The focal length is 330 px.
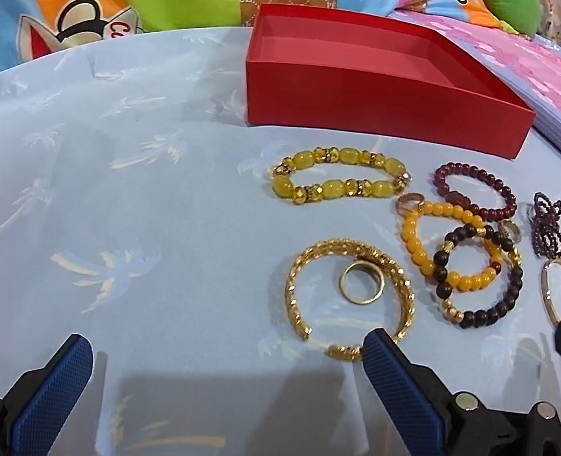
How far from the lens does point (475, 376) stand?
0.393ft

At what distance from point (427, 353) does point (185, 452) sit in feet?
0.347

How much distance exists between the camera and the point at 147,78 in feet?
0.965

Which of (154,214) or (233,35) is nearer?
(154,214)

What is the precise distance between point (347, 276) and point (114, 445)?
123 mm

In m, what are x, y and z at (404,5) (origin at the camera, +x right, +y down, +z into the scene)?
(0.231, -0.378, 0.451)

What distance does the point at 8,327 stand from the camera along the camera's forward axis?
4.49 inches

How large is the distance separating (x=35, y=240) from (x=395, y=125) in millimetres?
251

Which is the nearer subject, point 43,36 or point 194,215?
point 194,215

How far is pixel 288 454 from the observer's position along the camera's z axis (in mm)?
99

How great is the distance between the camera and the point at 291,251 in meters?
0.160

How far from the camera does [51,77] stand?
0.293 m

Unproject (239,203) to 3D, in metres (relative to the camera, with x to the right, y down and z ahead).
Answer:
(-0.022, -0.013, 0.179)

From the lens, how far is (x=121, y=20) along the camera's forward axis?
33.2 centimetres

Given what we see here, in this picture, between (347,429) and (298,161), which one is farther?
(298,161)

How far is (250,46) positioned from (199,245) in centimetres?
15.8

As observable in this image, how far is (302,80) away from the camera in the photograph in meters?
0.203

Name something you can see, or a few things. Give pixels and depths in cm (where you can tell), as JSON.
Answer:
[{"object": "gold cuff bangle", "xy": [350, 299]}, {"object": "red box", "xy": [380, 103], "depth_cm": 21.4}]
